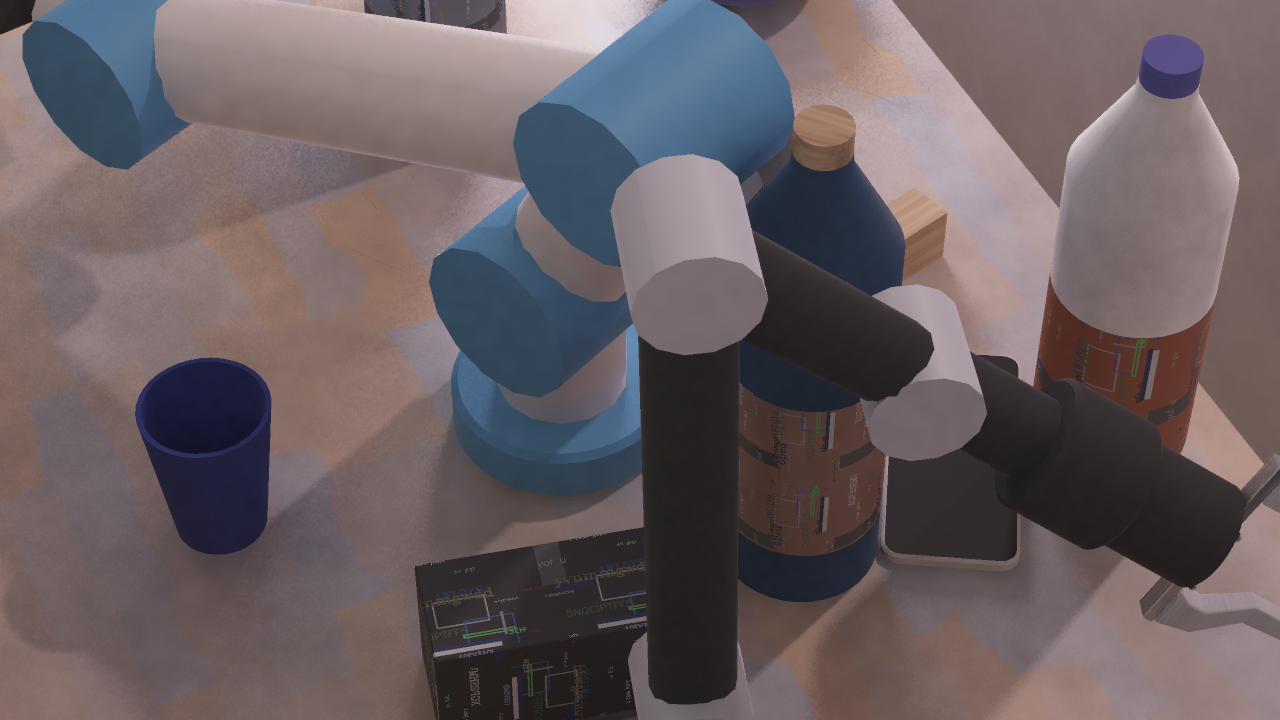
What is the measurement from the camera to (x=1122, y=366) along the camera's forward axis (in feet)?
4.947

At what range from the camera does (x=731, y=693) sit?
1.375m

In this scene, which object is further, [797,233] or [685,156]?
[797,233]

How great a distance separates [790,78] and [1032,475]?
0.582m

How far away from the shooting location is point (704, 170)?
117.1 cm

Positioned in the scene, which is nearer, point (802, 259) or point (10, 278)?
point (802, 259)

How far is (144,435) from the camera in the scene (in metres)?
1.526

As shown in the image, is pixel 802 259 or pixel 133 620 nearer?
pixel 802 259

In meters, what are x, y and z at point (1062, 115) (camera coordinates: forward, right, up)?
(2.312, 0.341, 0.197)

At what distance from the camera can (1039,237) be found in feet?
5.787

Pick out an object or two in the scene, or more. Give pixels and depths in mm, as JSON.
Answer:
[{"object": "box", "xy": [535, 630], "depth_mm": 1457}, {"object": "bottle", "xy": [797, 413], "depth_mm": 1457}]

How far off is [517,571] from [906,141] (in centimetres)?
48.2

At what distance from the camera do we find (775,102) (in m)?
1.432

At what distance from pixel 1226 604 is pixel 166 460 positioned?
0.557 meters

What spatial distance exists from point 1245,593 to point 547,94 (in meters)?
0.424

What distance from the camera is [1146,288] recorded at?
1.464 metres

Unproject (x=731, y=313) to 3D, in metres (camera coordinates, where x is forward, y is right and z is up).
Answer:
(1.159, 0.037, 0.019)

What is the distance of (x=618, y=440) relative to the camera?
160.3 centimetres
